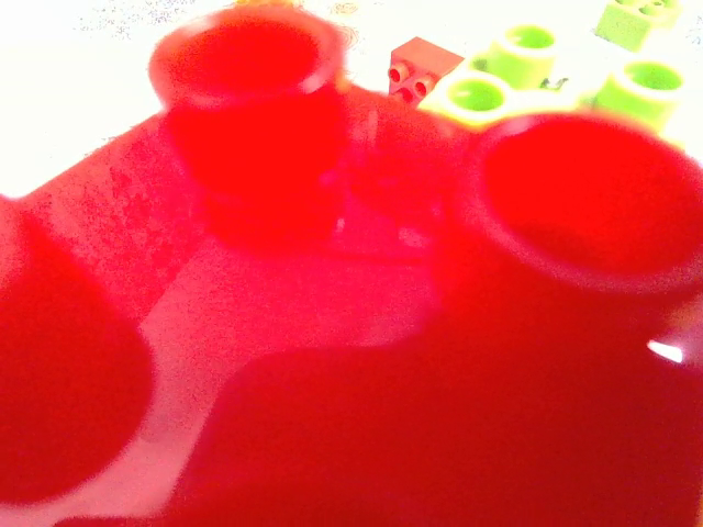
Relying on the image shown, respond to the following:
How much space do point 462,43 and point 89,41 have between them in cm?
23.9

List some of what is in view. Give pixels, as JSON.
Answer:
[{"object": "green brick", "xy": [516, 77]}, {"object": "blurred red block", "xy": [330, 329]}]

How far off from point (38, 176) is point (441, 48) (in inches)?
7.96

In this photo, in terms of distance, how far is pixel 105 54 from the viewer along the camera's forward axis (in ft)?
0.86

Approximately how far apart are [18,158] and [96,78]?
0.07m

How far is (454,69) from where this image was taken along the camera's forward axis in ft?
0.66

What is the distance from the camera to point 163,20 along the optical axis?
0.942 ft

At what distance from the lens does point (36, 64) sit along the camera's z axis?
257mm

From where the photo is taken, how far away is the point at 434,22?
28.1 centimetres

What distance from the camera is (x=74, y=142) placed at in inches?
8.48

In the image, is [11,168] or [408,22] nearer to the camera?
[11,168]

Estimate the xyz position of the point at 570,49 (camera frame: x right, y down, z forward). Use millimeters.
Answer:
(132, -132, 260)

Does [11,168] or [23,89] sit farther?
[23,89]

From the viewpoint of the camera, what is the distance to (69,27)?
11.11 inches

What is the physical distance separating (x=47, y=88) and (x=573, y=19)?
1.082 feet

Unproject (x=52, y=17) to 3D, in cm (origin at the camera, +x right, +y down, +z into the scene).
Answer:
(-20.8, -16.9, 29.1)

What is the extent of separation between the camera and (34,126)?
0.730 feet
